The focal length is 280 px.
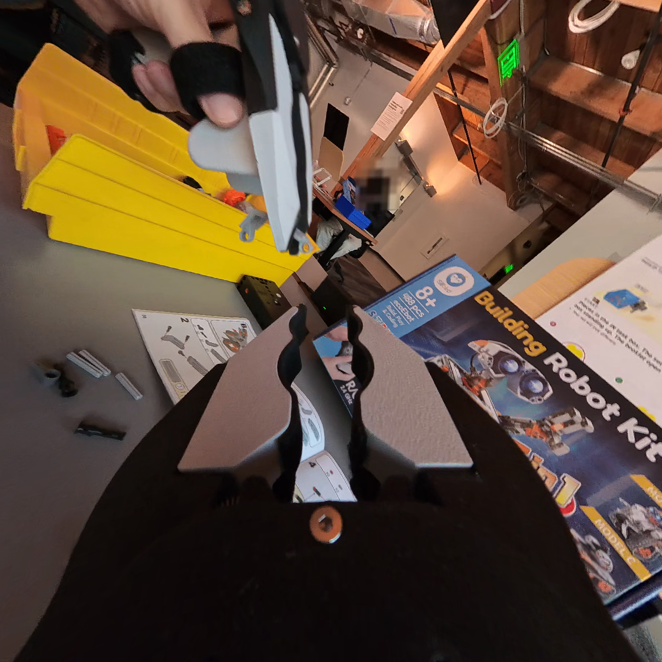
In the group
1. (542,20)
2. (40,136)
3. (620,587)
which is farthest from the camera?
(542,20)

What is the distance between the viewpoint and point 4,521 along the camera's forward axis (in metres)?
0.122

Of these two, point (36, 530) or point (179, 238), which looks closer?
point (36, 530)

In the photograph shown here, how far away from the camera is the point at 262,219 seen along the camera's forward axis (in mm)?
172

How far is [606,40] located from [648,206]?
5.794 ft

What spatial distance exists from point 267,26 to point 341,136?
2.429m

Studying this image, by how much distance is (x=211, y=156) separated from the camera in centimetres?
15.2

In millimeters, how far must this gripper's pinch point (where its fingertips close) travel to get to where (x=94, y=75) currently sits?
411

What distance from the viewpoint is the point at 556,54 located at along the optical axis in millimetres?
3269

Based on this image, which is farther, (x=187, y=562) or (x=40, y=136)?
(x=40, y=136)

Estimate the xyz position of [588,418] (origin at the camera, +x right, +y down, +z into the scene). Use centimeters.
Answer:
(22.6, 7.7, 24.4)

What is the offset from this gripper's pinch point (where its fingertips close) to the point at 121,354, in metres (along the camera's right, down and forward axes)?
(-0.158, 0.031, 0.058)

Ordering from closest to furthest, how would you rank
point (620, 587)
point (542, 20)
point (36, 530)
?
1. point (36, 530)
2. point (620, 587)
3. point (542, 20)

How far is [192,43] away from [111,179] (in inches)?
5.93

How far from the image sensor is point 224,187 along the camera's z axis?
1.550 feet

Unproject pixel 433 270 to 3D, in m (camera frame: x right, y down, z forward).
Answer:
(0.135, -0.080, 0.364)

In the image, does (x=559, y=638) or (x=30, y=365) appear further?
(x=30, y=365)

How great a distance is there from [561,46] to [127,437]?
518.7 cm

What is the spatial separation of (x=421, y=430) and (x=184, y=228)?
0.309 meters

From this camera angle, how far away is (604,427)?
0.238 m

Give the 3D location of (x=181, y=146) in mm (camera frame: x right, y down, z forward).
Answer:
(-216, -266, 402)

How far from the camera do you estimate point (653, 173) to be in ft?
10.560

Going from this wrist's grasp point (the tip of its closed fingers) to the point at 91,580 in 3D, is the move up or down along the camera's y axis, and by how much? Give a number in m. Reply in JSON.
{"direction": "down", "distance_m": 0.055}

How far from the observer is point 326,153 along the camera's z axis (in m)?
2.304

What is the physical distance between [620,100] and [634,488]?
467.9 centimetres

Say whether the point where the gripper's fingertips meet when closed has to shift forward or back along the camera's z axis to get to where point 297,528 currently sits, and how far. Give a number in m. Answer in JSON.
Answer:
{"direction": "back", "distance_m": 0.104}

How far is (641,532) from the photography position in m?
0.203
